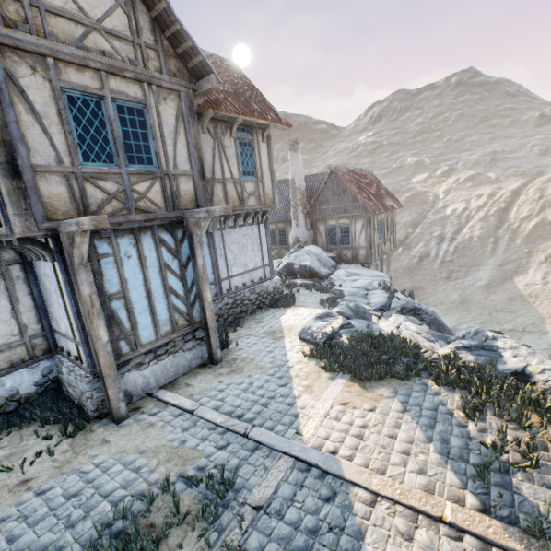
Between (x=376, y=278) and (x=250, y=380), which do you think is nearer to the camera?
(x=250, y=380)

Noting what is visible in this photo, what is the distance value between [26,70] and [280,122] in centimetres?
798

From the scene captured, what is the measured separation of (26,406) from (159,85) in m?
7.77

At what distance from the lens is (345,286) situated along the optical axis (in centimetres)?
1339

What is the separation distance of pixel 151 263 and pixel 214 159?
4271 millimetres

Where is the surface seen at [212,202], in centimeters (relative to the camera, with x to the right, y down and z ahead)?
(-200, -233, 944)

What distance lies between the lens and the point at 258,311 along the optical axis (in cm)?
1188

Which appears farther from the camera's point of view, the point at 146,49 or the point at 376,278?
the point at 376,278

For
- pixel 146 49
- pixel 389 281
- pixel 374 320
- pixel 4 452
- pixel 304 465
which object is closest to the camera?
pixel 304 465

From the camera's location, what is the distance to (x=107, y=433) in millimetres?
5823

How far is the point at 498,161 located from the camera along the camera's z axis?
188ft

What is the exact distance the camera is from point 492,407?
5302mm

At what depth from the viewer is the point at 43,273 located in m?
6.65

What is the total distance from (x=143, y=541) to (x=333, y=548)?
229 centimetres

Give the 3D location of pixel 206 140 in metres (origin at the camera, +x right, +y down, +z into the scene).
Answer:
(-2.12, -4.18, 9.20)

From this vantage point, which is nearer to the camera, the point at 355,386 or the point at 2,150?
the point at 2,150

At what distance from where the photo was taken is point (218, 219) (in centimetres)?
1004

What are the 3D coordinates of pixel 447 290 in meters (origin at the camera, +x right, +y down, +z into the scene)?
(20.05, 1.77, 34.16)

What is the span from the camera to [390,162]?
75455 millimetres

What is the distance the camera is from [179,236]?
24.7 feet

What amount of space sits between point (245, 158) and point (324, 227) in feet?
32.4

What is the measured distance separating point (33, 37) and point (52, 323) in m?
5.80

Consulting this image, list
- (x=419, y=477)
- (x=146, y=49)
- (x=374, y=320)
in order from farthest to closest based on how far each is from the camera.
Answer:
(x=374, y=320) → (x=146, y=49) → (x=419, y=477)
